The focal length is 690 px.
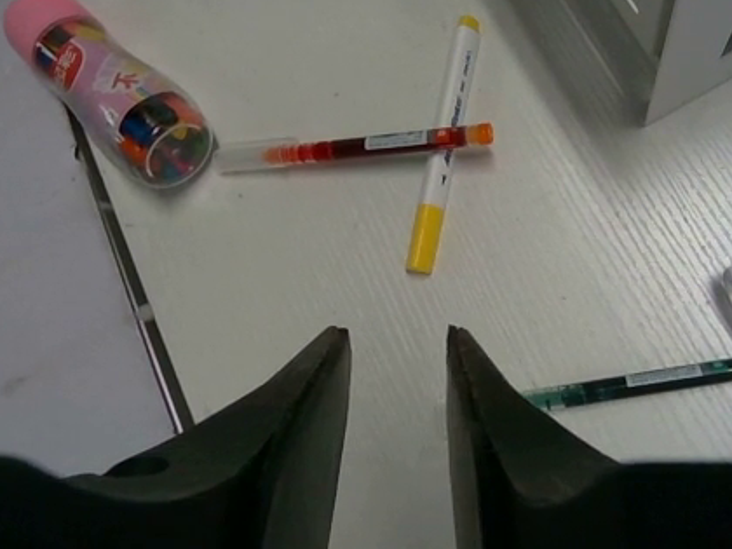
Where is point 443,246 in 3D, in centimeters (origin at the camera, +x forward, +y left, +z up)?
(31.2, -3.6, 1.3)

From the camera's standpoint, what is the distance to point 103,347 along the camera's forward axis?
35.9cm

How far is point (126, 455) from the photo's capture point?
0.347 metres

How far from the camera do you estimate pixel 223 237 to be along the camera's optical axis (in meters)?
0.348

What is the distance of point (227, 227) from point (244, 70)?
83mm

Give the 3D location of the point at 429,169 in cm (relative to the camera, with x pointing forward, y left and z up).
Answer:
(31.1, -2.9, 4.8)

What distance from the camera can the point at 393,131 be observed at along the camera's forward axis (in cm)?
32.8

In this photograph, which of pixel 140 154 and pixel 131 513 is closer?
pixel 131 513

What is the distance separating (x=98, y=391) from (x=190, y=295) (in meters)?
0.068

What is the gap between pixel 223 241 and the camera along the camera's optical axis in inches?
13.71

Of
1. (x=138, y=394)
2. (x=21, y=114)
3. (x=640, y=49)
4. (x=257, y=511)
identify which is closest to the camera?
(x=257, y=511)

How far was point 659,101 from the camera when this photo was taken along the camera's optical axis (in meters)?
0.267

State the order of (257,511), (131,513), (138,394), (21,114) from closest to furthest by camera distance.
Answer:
(131,513)
(257,511)
(138,394)
(21,114)

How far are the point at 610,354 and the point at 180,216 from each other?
0.727 ft

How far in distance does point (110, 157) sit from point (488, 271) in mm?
190

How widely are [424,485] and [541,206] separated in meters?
0.134

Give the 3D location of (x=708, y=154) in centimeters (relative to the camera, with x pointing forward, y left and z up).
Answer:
(28.1, -14.7, 5.2)

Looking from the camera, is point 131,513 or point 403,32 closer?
point 131,513

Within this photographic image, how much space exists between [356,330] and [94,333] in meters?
0.140

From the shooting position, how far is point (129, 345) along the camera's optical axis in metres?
0.354

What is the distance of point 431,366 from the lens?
30.6 cm

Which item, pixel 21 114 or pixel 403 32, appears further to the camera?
pixel 21 114

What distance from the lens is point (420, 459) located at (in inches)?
11.90
